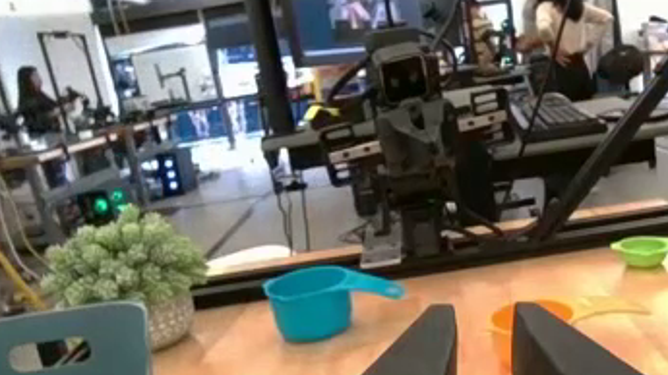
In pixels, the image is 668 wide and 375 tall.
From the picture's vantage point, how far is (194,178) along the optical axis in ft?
16.524

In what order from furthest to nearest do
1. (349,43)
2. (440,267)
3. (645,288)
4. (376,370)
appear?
1. (349,43)
2. (440,267)
3. (645,288)
4. (376,370)

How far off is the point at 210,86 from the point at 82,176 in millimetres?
1141

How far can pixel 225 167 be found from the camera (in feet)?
16.538

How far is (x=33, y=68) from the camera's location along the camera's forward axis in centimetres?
472.0

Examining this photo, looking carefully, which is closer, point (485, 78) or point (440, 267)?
point (485, 78)

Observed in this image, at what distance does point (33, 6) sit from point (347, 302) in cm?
501.6

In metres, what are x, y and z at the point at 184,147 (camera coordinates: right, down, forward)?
(-1.098, -0.289, 4.985)

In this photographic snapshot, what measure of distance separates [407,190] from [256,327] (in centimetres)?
23.7

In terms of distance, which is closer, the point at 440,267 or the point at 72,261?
the point at 72,261

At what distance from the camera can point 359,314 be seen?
67.6 cm

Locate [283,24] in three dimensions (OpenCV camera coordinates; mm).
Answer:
(-77, -265, 1067)

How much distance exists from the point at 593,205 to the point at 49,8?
16.263ft

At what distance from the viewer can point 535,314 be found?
0.098 meters

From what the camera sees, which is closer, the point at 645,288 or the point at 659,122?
the point at 645,288

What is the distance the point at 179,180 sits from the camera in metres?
4.966

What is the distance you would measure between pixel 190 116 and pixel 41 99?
0.976 metres

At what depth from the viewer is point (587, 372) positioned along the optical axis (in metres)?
0.074

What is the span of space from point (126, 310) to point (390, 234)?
43.5 cm

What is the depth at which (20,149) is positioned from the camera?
4.322 meters

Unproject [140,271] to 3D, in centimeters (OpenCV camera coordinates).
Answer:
(-18.8, 8.4, 64.9)

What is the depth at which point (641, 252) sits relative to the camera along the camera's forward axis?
0.656 m

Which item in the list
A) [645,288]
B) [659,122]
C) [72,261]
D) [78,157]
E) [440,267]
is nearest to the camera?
[645,288]
